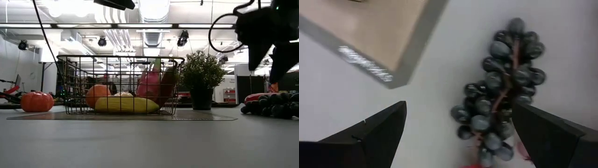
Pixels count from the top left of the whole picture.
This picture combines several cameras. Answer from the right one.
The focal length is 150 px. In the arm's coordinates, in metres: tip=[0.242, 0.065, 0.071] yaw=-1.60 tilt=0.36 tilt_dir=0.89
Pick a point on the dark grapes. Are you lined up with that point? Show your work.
Dark grapes: at (500, 102)
Where the gripper would land: (470, 95)
Offset right in the image ≈ 0.028 m
Offset up in the image ≈ -0.006 m
Image right, in the arm's axes = (cos(yaw), sin(yaw)) = (cos(-1.60), sin(-1.60)) = (-0.029, -1.000)
Image up, in the arm's axes = (-sin(yaw), cos(yaw)) = (1.000, -0.029)
Move = offset right × image right + offset up × image up = 0.028 × (-0.029, -1.000) + (-0.006) × (1.000, -0.029) = (-0.007, -0.028) m
Target = tip + move = (0.242, 0.065) + (-0.007, -0.028) = (0.235, 0.037) m
Distance to move = √((-0.007)² + (-0.028)²) = 0.029 m
Lined up (within 0.02 m)? 0.029 ≥ 0.02, so no
